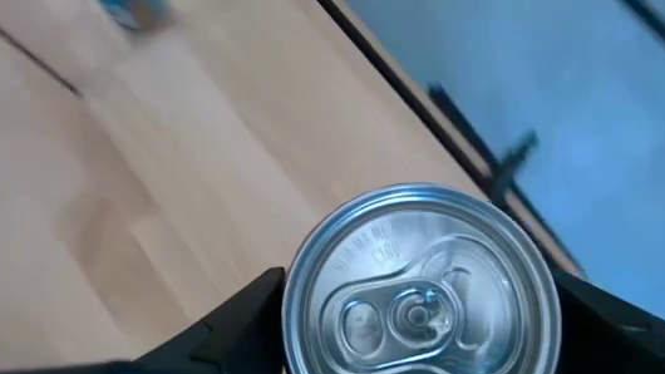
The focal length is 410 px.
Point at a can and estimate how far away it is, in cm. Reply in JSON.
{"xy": [423, 311], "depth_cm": 7.8}
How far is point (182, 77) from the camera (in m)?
0.314
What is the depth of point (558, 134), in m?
1.105
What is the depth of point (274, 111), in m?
0.310
